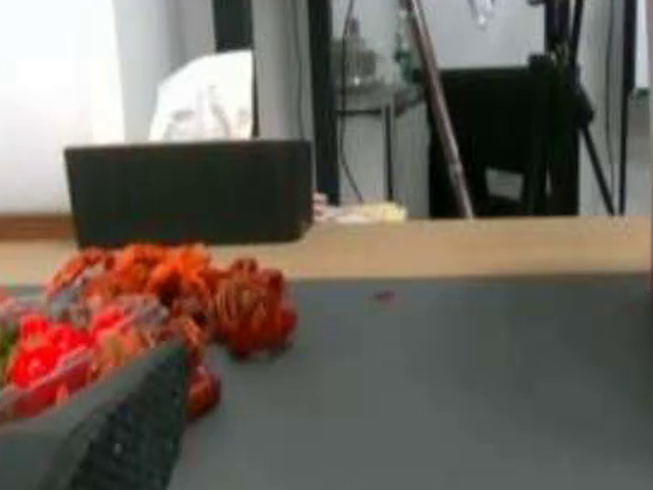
Q: Distance of the shells near (183, 289) from the lens, in centimeters? Leave out the unit.
A: 52.2
Q: is the spot at (159, 418) further away than 6.4 cm from cam
(Y/N)
A: Y.
Q: The spot at (220, 31) is less than 40 cm from camera, true? (Y/N)
A: N.
